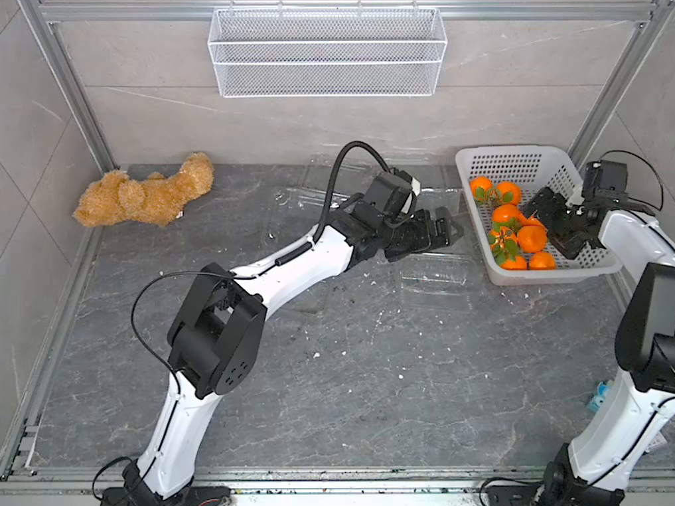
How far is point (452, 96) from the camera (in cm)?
110.5
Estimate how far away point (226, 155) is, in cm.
124.8
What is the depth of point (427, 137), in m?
1.198
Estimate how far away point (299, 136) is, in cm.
119.7
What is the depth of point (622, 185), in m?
0.775
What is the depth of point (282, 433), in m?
0.831
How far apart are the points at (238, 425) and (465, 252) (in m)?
0.578
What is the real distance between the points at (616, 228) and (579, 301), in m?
0.379
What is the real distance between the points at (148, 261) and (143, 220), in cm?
9.0
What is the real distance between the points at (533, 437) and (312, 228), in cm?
54.3
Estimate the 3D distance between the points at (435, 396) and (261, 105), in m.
0.722
